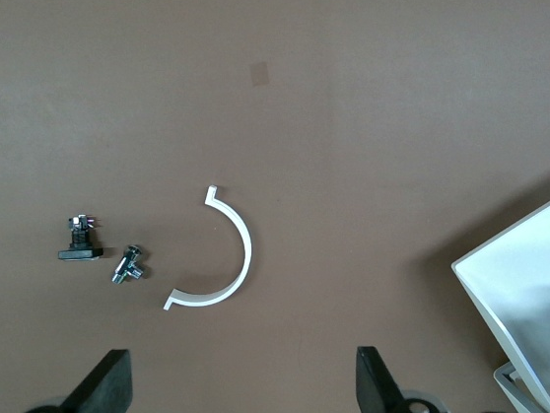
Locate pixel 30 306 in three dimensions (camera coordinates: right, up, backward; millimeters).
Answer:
(-379, -154, -579)

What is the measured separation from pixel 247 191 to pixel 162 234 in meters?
0.142

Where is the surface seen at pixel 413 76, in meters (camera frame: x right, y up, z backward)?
(0.189, 0.177, -0.523)

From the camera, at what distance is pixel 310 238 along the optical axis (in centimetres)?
55.8

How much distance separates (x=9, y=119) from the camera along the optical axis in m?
0.538

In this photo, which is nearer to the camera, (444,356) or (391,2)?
(391,2)

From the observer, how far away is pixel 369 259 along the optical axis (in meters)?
0.561

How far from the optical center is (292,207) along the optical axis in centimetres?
55.1

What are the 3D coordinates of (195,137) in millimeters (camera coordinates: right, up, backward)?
(-112, 97, -538)

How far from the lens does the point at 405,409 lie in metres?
0.104

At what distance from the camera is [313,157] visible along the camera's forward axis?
541 millimetres

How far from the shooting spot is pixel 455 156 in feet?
1.765

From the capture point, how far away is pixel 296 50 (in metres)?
0.520

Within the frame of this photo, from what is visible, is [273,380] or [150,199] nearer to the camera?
[150,199]

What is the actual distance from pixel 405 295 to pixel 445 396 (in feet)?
0.596

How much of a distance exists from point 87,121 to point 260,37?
0.886 feet

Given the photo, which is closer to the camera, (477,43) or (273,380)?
(477,43)

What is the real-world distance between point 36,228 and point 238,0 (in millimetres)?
437

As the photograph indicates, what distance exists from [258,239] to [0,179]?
38.9 cm

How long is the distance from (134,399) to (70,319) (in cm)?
16.3

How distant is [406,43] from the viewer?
517 mm
